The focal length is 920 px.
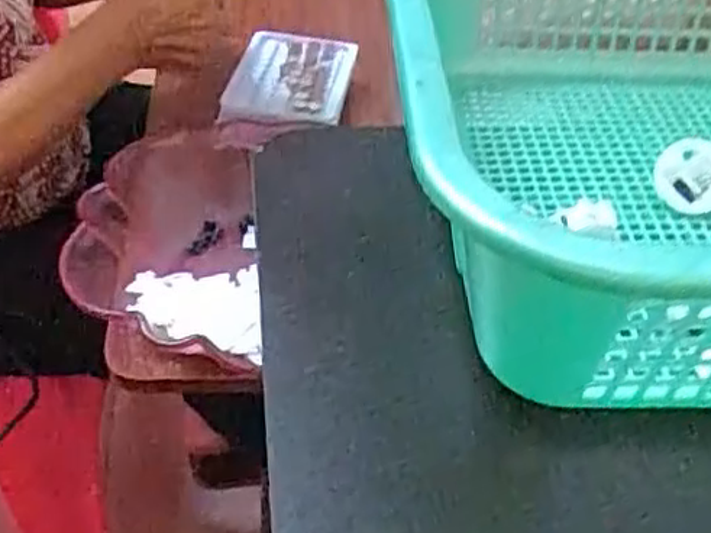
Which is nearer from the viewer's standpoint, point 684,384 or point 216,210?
point 684,384

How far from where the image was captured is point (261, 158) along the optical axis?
46.5 cm

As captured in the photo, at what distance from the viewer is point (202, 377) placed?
0.621 meters

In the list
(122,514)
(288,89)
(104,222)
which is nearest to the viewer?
(104,222)

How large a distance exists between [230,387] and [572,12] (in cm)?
32.1

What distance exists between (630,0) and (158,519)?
1.001 metres

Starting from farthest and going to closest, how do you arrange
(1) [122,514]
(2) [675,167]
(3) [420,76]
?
(1) [122,514] → (2) [675,167] → (3) [420,76]

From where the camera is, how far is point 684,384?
1.024 ft

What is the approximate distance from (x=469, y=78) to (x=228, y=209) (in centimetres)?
28.0

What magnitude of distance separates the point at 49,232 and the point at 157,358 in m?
0.288

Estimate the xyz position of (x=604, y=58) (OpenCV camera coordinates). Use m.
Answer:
(0.134, -0.112, 0.495)

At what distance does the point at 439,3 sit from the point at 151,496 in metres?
0.950

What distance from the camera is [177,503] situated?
124.5cm

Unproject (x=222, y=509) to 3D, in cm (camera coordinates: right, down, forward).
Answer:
(-18.0, 32.8, 124.9)

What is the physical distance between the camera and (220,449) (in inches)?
47.11

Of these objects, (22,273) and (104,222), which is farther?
(22,273)

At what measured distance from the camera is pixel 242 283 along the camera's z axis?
66.1 cm

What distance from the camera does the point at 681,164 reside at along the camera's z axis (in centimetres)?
40.5

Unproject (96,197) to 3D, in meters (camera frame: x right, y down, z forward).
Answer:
(-0.185, -0.049, 0.659)

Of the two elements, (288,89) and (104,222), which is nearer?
(104,222)

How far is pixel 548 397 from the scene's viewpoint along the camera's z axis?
321mm

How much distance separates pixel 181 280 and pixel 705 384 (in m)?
0.437

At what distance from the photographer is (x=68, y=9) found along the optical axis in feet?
3.390
